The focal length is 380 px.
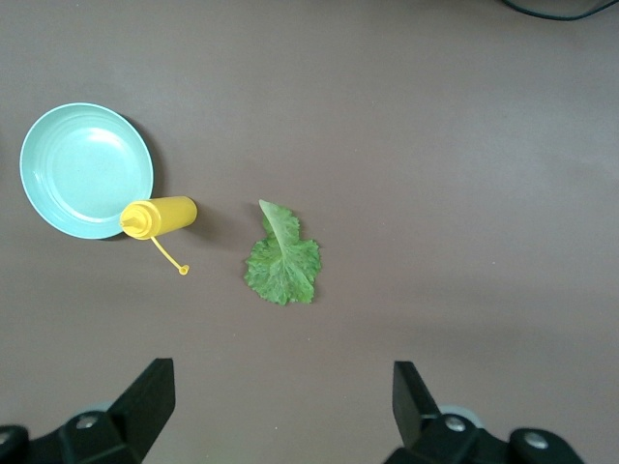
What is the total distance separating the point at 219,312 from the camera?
0.60 meters

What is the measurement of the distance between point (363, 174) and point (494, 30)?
27.5 centimetres

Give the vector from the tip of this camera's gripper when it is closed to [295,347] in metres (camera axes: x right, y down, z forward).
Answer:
(-0.016, 0.125, 0.444)

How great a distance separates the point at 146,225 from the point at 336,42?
0.36 m

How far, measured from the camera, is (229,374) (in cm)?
61.8

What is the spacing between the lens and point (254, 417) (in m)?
0.63

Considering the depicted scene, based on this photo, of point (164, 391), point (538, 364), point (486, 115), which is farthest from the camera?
point (538, 364)

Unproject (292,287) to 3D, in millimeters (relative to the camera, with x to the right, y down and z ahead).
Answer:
(-30, 83, 580)

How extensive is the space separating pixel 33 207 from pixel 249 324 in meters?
0.39

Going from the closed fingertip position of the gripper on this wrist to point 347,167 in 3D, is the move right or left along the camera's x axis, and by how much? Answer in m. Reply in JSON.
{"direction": "right", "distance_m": 0.064}

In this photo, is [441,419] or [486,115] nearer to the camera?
[441,419]

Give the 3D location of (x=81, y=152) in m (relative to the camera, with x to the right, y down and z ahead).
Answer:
(-0.348, -0.123, 0.561)

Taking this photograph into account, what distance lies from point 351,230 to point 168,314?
1.064 ft

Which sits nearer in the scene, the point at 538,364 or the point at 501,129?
the point at 501,129

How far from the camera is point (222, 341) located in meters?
0.61

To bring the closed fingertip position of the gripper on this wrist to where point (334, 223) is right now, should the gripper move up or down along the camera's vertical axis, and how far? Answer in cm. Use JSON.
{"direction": "up", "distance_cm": 7.5}

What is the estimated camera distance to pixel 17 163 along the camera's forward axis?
57.4 centimetres

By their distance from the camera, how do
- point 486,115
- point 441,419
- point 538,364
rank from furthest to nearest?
point 538,364 > point 486,115 > point 441,419

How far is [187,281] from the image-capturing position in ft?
1.96

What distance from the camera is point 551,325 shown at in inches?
23.28

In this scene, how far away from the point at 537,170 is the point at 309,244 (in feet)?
1.18

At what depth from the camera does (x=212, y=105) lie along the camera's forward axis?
55.3 centimetres

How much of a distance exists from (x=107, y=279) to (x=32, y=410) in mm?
277

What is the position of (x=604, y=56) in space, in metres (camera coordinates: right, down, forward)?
(0.419, -0.254, 0.532)

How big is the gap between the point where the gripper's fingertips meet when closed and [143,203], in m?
0.35

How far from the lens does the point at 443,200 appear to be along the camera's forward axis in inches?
22.29

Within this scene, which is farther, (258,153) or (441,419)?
(258,153)
